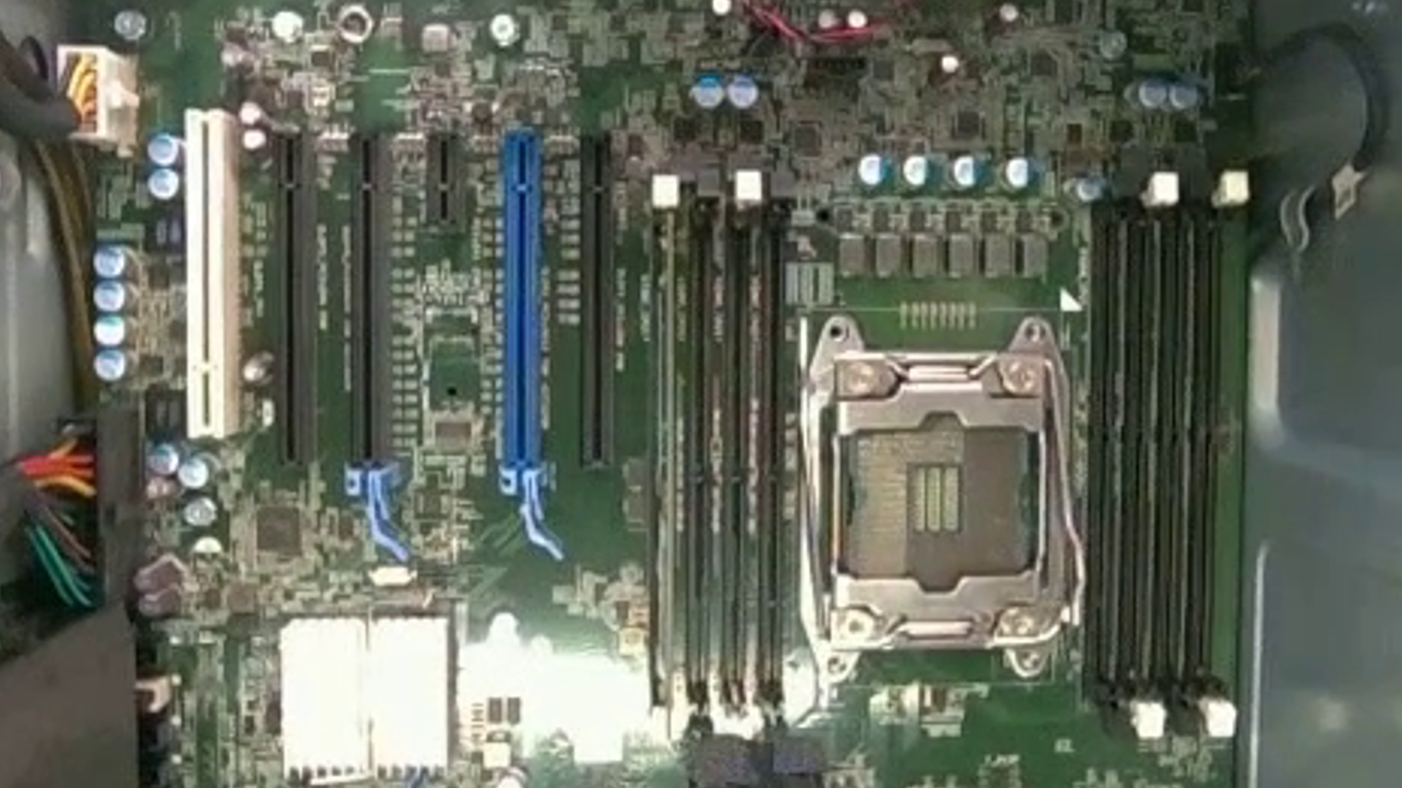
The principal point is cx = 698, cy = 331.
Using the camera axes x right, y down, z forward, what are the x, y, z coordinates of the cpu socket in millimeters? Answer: (68, 49, 336)
